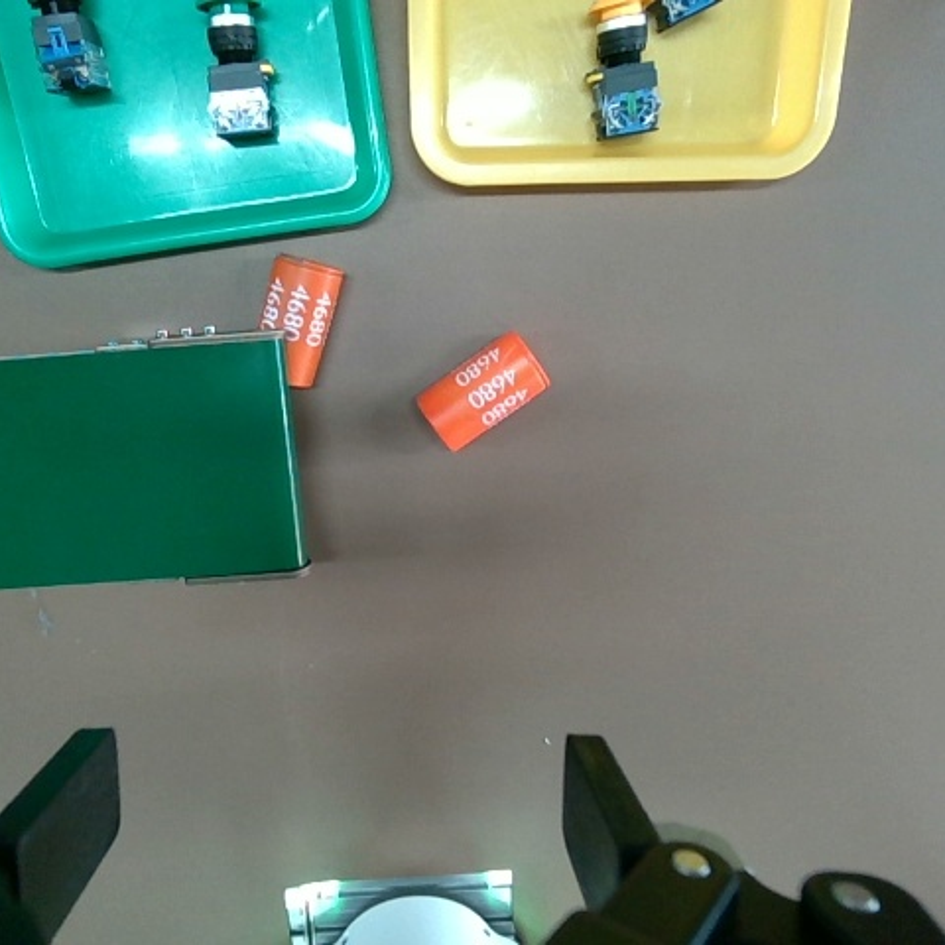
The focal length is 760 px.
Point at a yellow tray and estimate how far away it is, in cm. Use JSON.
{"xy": [751, 69], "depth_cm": 48.5}
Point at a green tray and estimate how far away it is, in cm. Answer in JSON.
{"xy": [125, 172], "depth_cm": 49.6}
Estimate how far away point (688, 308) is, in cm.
52.9
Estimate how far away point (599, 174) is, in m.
0.48
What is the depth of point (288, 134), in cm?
49.2
